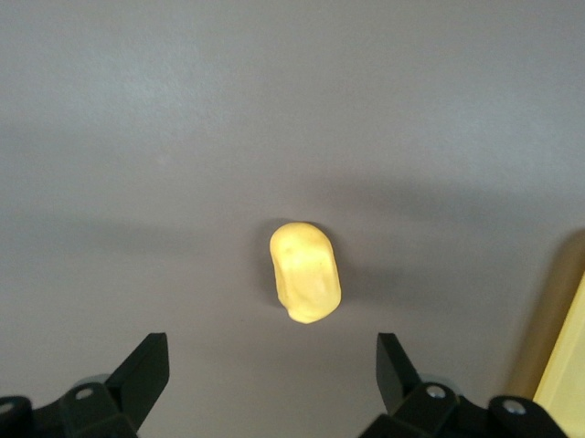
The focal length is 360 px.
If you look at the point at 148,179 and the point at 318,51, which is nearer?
the point at 318,51

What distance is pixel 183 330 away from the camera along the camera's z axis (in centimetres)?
35.1

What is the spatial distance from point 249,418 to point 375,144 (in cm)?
30.8

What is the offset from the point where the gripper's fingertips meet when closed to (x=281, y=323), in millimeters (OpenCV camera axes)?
(-3, 37, 186)

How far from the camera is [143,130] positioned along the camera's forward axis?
30.8 centimetres

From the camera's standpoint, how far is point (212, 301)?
0.344 m

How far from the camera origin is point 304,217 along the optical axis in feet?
1.071

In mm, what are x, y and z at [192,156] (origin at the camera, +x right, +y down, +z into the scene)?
(-91, -59, 313)

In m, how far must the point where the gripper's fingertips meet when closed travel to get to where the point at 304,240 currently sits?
0.127

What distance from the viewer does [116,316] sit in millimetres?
348

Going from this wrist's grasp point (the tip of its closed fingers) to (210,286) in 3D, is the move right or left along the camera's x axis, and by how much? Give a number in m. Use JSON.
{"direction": "left", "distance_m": 0.071}

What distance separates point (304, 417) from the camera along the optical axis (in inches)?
14.70

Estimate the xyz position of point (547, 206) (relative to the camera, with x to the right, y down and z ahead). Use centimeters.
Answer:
(23.3, -1.5, 32.4)

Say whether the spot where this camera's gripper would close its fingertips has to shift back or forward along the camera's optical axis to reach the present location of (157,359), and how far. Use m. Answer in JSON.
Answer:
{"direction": "back", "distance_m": 0.024}

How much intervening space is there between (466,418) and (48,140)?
36.3 cm

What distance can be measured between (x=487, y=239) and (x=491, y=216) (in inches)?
0.86

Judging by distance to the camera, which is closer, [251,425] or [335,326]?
[335,326]

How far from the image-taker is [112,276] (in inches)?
13.32

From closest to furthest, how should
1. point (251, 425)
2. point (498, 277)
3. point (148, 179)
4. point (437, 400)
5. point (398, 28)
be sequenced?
point (437, 400) < point (398, 28) < point (148, 179) < point (498, 277) < point (251, 425)

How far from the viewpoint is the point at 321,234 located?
0.297 meters

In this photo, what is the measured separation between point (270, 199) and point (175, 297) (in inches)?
5.26

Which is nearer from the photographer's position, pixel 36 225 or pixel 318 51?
pixel 318 51

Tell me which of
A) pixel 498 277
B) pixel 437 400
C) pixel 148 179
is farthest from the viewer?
pixel 498 277

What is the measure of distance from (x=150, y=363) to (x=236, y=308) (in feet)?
0.707

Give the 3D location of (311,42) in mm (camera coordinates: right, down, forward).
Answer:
(13, -150, 292)

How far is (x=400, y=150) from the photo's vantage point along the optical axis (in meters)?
0.313

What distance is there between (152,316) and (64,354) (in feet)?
0.340
